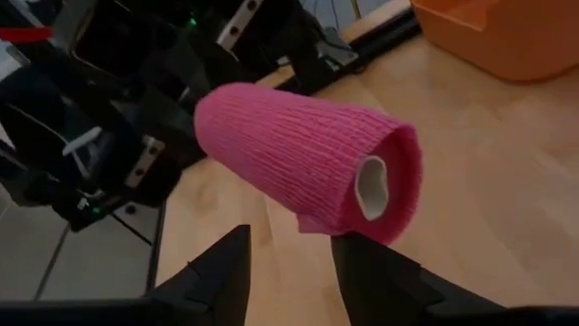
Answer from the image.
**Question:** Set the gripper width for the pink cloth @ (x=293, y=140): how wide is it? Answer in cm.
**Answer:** Somewhere near 3.9 cm.

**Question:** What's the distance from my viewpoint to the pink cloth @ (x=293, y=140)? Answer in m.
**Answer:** 0.103 m, roughly.

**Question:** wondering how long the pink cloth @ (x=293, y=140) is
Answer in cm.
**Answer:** Roughly 9.8 cm.

